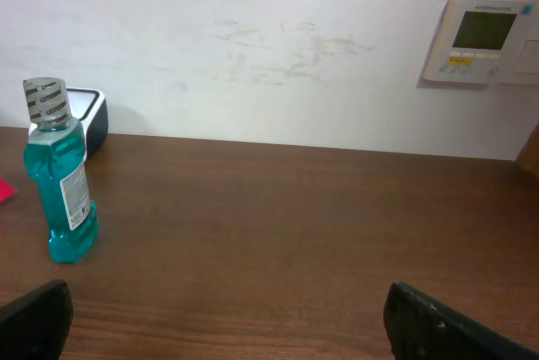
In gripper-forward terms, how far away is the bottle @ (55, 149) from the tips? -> Approx. 18.4 cm
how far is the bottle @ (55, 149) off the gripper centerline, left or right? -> Left: 14.6 cm
